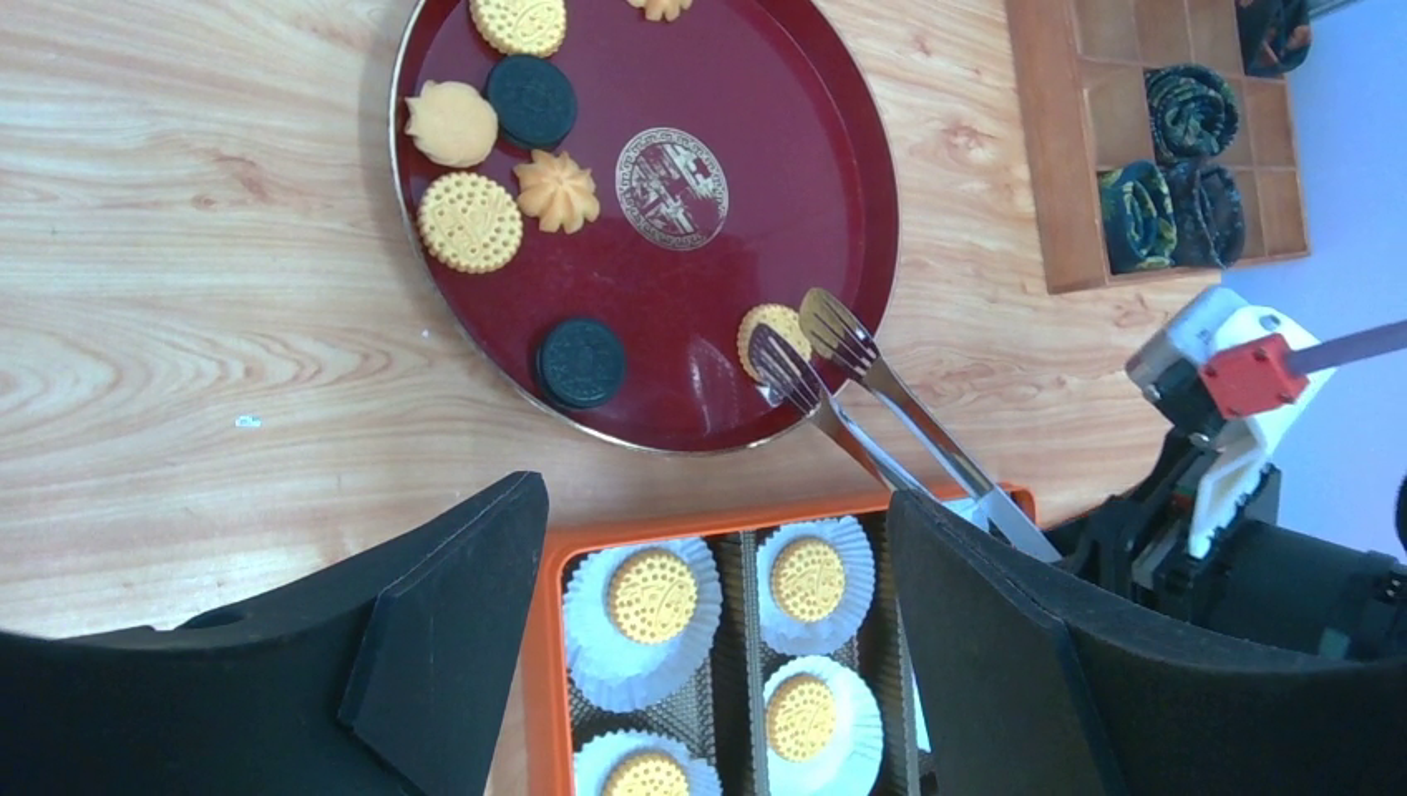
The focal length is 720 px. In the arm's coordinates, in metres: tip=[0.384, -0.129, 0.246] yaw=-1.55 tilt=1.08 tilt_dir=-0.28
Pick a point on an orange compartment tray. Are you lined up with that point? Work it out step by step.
Orange compartment tray: pixel (569, 543)
Spot straight below the gripper: (487, 492)
Error right in the picture ≈ 0.028 m
Error up in the picture ≈ -0.022 m
Picture right, in the arm's axes = (cos(yaw), sin(yaw)) = (cos(-1.55), sin(-1.55)) = (0.021, -1.000)
Picture up, in the arm's axes = (-sin(yaw), cos(yaw)) = (1.000, 0.021)
Move = error right × picture right + error up × picture up = 0.028 × (0.021, -1.000) + (-0.022) × (1.000, 0.021) = (-0.021, -0.028) m
Target = tip + move = (0.384, -0.129) + (-0.021, -0.028) = (0.363, -0.157) m
Distance to move = √((-0.021)² + (-0.028)²) = 0.035 m
Lined up (within 0.02 m)? 0.035 ≥ 0.02, so no
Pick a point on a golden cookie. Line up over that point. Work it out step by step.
Golden cookie: pixel (467, 219)
Spot straight below the gripper: (487, 492)
Error right in the picture ≈ -0.020 m
Error up in the picture ≈ 0.128 m
Picture right, in the arm's axes = (cos(yaw), sin(yaw)) = (cos(-1.55), sin(-1.55)) = (0.021, -1.000)
Picture up, in the arm's axes = (-sin(yaw), cos(yaw)) = (1.000, 0.021)
Move = error right × picture right + error up × picture up = -0.020 × (0.021, -1.000) + 0.128 × (1.000, 0.021) = (0.128, 0.023) m
Target = tip + move = (0.384, -0.129) + (0.128, 0.023) = (0.512, -0.106) m
Distance to move = √(0.128² + 0.023²) = 0.130 m
Lined up before the move (within 0.02 m)? 0.130 ≥ 0.02, so no
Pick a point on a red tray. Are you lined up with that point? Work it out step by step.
Red tray: pixel (749, 219)
Spot straight below the gripper: (487, 492)
Error right in the picture ≈ 0.142 m
Error up in the picture ≈ 0.166 m
Picture right, in the arm's axes = (cos(yaw), sin(yaw)) = (cos(-1.55), sin(-1.55)) = (0.021, -1.000)
Picture up, in the arm's axes = (-sin(yaw), cos(yaw)) = (1.000, 0.021)
Move = error right × picture right + error up × picture up = 0.142 × (0.021, -1.000) + 0.166 × (1.000, 0.021) = (0.169, -0.139) m
Target = tip + move = (0.384, -0.129) + (0.169, -0.139) = (0.553, -0.268) m
Distance to move = √(0.169² + (-0.139)²) = 0.219 m
Lined up (within 0.02 m)? 0.219 ≥ 0.02, so no
